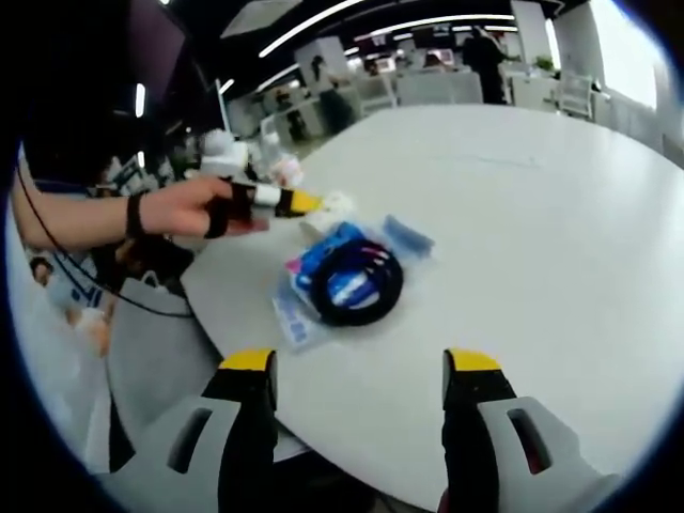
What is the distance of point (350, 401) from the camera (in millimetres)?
184

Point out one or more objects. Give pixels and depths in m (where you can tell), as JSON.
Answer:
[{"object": "round white table", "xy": [557, 214]}, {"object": "cable coil", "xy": [353, 283]}, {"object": "cup", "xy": [336, 203], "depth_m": 0.347}, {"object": "small blue pack", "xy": [408, 237], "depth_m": 0.282}]

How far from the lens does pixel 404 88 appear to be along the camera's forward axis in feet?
3.06

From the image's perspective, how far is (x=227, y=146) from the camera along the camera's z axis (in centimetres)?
24.7

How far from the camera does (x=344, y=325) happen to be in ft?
0.76

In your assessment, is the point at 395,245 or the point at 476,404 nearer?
the point at 476,404

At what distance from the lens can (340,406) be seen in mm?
182

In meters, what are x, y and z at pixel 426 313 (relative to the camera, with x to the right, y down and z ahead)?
(0.079, 0.067, 0.226)

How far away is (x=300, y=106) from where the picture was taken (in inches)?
140.11

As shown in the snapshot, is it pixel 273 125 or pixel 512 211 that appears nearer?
pixel 512 211

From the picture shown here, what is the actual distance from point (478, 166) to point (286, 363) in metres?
0.48

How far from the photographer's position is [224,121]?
472 mm

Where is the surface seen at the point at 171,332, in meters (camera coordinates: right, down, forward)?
(-0.322, 0.147, 0.287)

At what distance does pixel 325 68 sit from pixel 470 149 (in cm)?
346.0

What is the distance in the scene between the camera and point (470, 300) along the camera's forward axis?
217mm

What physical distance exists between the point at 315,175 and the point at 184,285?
45.6 centimetres

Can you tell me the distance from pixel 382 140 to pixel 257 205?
51.7cm

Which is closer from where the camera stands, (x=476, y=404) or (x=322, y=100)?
(x=476, y=404)
